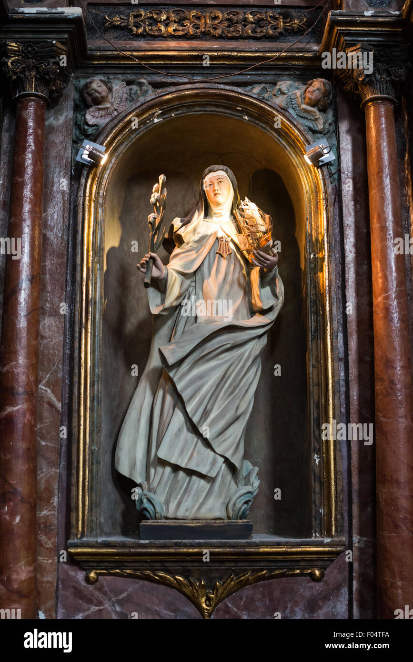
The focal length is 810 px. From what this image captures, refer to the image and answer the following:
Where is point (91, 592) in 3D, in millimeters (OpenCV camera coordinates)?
(-716, 1632, 5031)

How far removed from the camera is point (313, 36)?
6.06m

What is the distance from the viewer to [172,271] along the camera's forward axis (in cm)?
558

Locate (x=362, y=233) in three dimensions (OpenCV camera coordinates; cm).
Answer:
(107, -67, 555)

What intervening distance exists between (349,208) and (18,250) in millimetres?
2268

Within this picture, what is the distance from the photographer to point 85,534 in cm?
511

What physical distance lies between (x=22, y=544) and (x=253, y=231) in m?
2.51

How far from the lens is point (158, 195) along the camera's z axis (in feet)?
17.2

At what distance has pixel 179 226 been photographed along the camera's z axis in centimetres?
600

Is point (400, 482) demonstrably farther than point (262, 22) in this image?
No

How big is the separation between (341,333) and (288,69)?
6.70 feet

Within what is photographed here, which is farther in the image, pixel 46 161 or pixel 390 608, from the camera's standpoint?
pixel 46 161

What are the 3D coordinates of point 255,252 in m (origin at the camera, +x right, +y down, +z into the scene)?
(0.33, -0.54, 5.52)

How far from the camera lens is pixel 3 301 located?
5.19 meters

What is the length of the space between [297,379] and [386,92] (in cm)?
211

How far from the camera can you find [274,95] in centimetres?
594

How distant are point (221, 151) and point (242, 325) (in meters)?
1.73

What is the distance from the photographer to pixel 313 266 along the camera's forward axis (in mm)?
5633

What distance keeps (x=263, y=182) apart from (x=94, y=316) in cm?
195

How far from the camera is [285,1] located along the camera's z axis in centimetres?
613

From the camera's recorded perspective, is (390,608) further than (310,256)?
No
